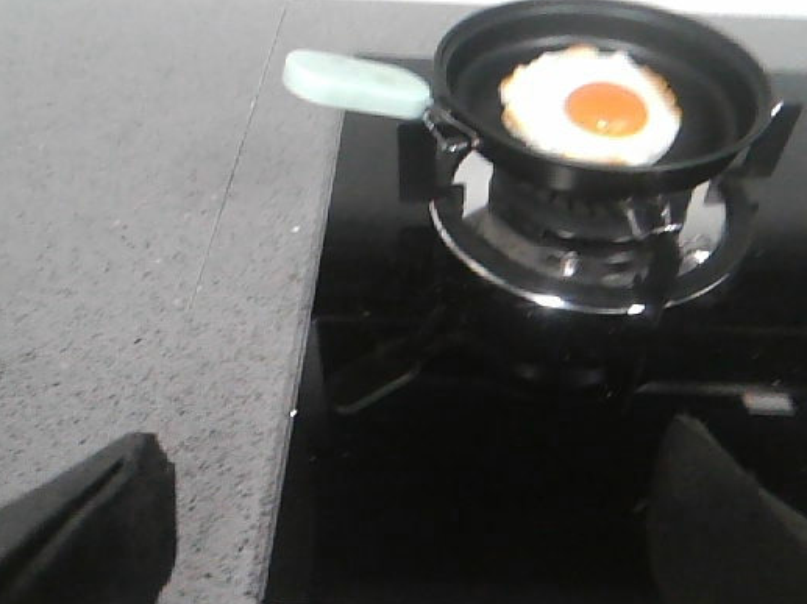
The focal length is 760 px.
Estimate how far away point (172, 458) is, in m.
0.327
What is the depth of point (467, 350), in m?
0.370
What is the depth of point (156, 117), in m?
0.505
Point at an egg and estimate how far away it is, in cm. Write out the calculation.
Pixel: (581, 102)
Endpoints: (500, 85), (680, 123)
Span in pixels = √((680 − 500)² + (123 − 85)²) = 184 px
Real span ≈ 9.2 cm
Distance = focal length × real span ÷ span in pixels = 760 × 9.2 ÷ 184 = 38.0 cm
